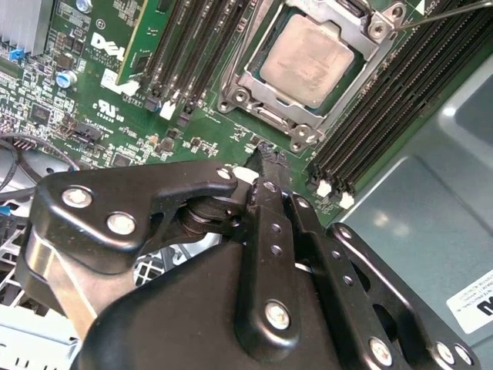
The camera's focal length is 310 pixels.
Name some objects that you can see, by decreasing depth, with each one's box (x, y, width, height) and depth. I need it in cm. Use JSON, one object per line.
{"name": "black memory slot", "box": [330, 17, 134, 159], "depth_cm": 19.8}
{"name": "black memory slot", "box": [334, 18, 146, 163], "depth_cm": 19.7}
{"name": "green motherboard", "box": [0, 0, 414, 224], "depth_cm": 19.2}
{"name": "silver capacitor", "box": [55, 70, 22, 19], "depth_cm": 17.8}
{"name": "black memory slot", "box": [146, 0, 42, 79], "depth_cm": 17.5}
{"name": "black memory slot", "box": [314, 1, 145, 166], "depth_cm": 17.2}
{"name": "black memory slot", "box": [189, 0, 59, 107], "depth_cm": 17.0}
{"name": "black memory slot", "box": [174, 0, 50, 94], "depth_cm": 16.5}
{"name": "black memory slot", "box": [159, 0, 49, 91], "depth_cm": 16.5}

